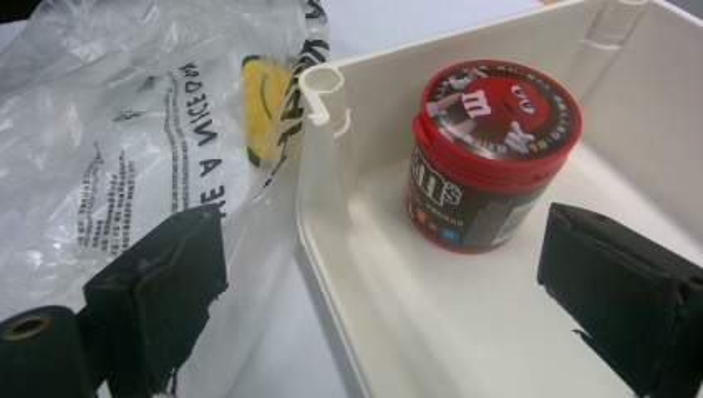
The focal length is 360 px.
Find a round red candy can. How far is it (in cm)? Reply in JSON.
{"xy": [489, 158], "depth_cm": 13.3}
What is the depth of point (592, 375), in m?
0.159
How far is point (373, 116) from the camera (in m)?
0.185
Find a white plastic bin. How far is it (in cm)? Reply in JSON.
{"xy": [332, 216], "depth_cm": 17.9}
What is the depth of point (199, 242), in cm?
7.1
